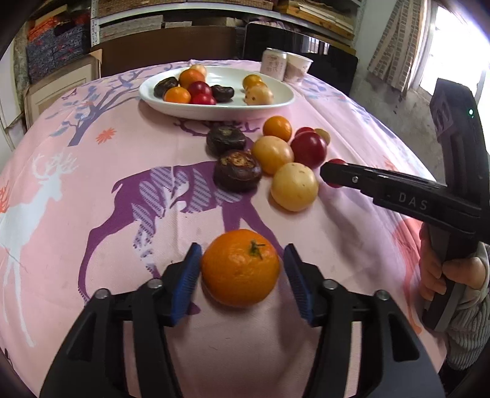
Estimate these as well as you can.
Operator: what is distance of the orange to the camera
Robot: around 8.9 cm
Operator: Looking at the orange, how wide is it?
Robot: around 4.4 cm
